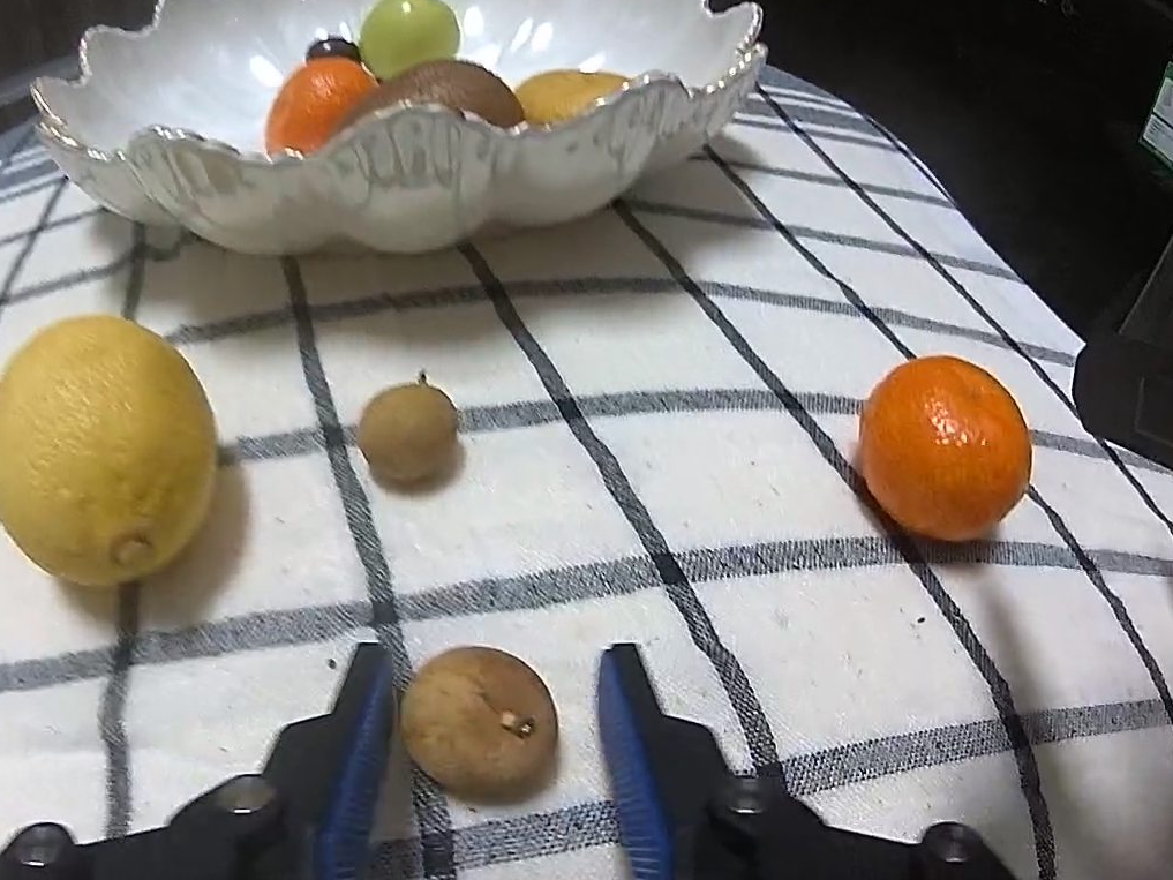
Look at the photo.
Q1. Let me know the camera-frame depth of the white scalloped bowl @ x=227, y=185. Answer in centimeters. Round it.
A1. about 16 centimeters

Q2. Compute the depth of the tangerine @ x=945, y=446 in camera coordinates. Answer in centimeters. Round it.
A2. about 13 centimeters

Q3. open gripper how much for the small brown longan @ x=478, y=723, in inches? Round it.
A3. about 1 inch

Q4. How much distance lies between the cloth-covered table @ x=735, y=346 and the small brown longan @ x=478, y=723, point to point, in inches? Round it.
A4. about 6 inches

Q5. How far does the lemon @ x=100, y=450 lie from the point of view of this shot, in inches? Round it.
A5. about 5 inches

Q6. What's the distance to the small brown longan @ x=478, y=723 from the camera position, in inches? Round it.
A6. about 4 inches

